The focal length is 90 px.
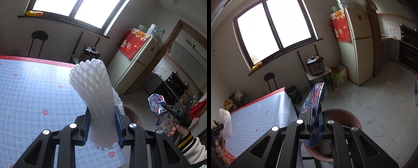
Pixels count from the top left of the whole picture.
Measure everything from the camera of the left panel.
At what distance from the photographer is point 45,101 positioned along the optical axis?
309 millimetres

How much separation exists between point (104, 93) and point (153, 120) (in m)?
2.521

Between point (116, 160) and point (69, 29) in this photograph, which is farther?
point (69, 29)

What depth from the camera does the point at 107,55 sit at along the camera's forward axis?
184.5 cm

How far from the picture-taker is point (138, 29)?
1.420m

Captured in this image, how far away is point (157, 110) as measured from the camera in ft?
1.132

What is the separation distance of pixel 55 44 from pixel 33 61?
0.908 meters

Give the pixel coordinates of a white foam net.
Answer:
(93, 98)

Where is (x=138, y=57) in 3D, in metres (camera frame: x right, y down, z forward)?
(0.586, -0.443, 1.379)

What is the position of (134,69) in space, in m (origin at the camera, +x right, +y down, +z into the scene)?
(0.574, -0.267, 1.576)

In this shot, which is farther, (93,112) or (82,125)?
(93,112)

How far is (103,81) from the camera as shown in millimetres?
108

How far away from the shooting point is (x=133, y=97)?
2.312m

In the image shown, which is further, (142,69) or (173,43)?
(173,43)

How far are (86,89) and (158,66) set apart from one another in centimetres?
398.7

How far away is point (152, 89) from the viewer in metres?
2.992

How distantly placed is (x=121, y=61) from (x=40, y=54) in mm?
1365

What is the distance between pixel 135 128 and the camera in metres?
0.067
